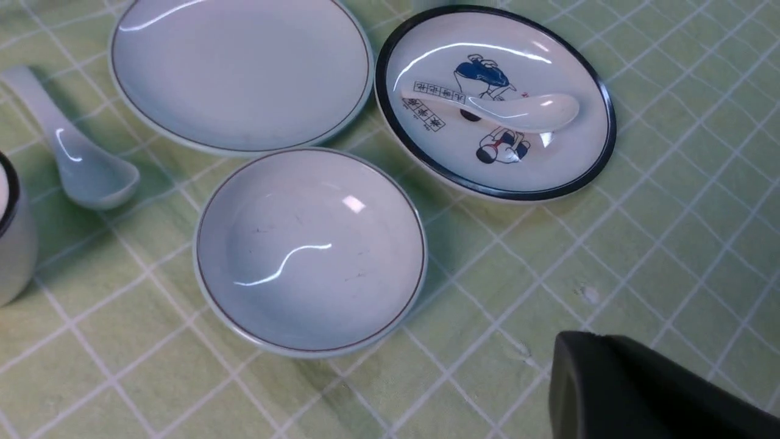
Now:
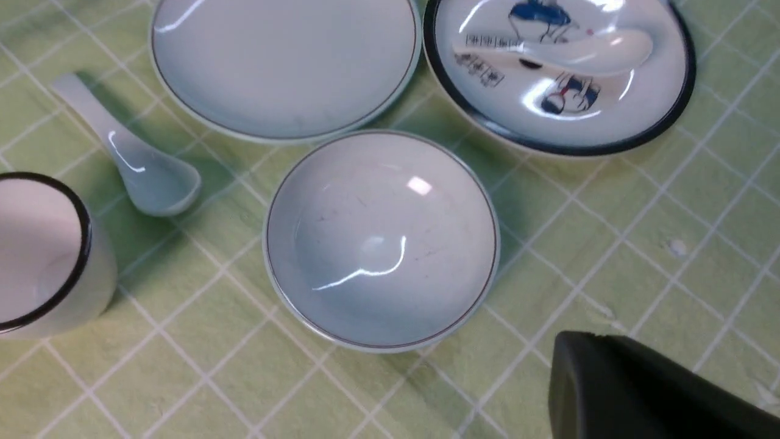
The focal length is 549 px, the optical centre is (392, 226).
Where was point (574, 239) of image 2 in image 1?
[497, 277]
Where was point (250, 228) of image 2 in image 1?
[182, 234]
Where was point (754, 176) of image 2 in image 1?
[662, 238]
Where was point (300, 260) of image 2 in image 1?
[228, 268]
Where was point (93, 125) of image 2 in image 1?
[38, 118]
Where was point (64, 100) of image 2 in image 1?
[10, 91]
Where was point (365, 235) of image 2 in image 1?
[297, 252]
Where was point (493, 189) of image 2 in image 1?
[426, 222]
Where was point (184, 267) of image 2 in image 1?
[108, 265]
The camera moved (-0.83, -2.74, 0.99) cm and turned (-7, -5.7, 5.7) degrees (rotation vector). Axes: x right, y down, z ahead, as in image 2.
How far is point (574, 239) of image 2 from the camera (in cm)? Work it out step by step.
Match in image 1: (497, 277)
Lens distortion: small
With the camera's turn undone = (497, 277) rotated by (7, 5.7, -5.7) degrees = (556, 197)
Shift in y = 197 − 239 = -42 px
Pixels from centre = 197 − 226 = -29 px
Depth = (focal length × move down − pixels from centre × move ahead) / shift = (549 × (-2.74) − (-29) × 0.99) / (-42) = (-1504.26 − (-28.71)) / (-42) = -1475.55 / (-42) = 35.1 cm
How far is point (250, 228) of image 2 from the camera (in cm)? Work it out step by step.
Match in image 1: (182, 234)
Lens distortion: small
With the camera's turn undone = (182, 234) rotated by (7, 5.7, -5.7) degrees = (240, 185)
Shift in y = 185 − 228 = -43 px
Pixels from centre = 185 − 226 = -41 px
Depth = (focal length × move down − pixels from centre × move ahead) / shift = (549 × (-2.74) − (-41) × 0.99) / (-43) = (-1504.26 − (-40.59)) / (-43) = -1463.67 / (-43) = 34.0 cm
